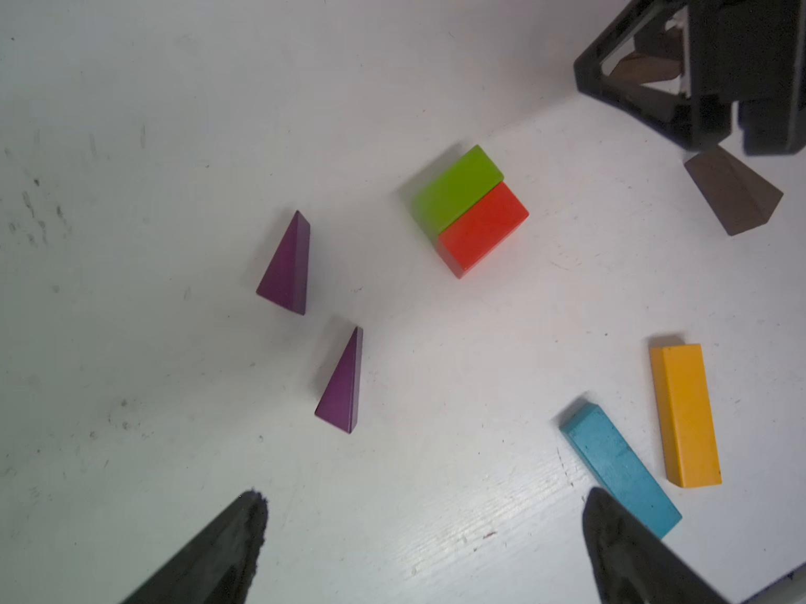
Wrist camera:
[request] I'd like to know the vertical offset, gripper frame, from my fingers' line to the green block at pixel (457, 190). (in millimetres) Count down as positive.
[reply] -47
[request] How much up or down, in gripper terms, separates the jaws' aim from the red block at pixel (495, 216) (millimetres)? Positive means down.
[reply] -33
[request] How far forward, along the gripper's axis, is the red block at pixel (495, 216) from the tips of the jaws (millimetres)?
[reply] 177
[request] The red block at pixel (495, 216): left or right of the hand?
[reply] right
[request] Please report the left/right offset of the green block at pixel (457, 190) from the gripper. (in millimetres) Use signs: + is right.
[reply] +22
